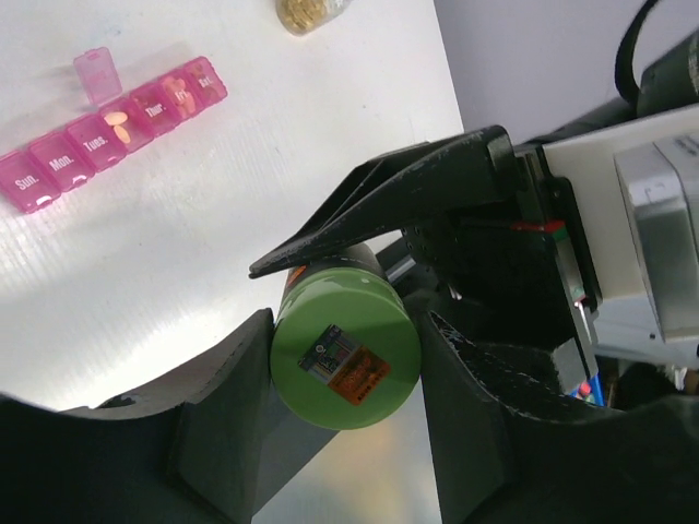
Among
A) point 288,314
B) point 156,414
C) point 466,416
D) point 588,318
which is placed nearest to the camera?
point 156,414

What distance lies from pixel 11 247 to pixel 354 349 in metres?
0.303

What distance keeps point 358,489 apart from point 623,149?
54.0 centimetres

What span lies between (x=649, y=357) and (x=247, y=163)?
0.442 m

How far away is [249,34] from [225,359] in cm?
43.4

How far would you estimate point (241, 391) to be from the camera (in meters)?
0.102

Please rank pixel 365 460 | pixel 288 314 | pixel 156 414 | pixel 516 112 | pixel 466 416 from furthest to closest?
pixel 516 112, pixel 365 460, pixel 288 314, pixel 466 416, pixel 156 414

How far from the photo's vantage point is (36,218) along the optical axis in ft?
1.040

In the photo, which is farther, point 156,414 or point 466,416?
point 466,416

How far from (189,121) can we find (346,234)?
0.969 ft

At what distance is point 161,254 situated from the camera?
381 millimetres

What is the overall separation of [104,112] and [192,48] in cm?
11.7

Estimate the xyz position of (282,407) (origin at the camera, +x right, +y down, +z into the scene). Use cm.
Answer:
(-7.6, 15.2, 46.7)

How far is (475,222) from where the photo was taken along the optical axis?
173 mm

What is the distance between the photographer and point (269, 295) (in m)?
0.460

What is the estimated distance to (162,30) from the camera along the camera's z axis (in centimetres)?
37.7

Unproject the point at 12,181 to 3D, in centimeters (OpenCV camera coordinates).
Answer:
(-23.1, -5.9, 28.8)

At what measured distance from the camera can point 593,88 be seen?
61.4cm

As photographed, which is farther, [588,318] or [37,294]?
[37,294]

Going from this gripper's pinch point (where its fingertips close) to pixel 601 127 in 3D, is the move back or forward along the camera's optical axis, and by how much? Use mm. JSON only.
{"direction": "forward", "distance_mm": 34}

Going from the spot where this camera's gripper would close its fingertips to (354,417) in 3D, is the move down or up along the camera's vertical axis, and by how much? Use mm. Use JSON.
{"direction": "down", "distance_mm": 32}

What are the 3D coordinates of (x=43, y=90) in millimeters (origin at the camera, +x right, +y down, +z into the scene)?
(-232, -134, 319)

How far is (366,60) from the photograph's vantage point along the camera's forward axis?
1.813ft

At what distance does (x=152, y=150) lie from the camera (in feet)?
1.223

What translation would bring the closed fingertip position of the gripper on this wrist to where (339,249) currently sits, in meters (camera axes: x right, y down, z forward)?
(-0.004, -0.025, 0.027)

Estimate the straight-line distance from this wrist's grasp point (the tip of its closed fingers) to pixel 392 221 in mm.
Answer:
42

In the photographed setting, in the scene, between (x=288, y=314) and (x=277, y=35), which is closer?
(x=288, y=314)
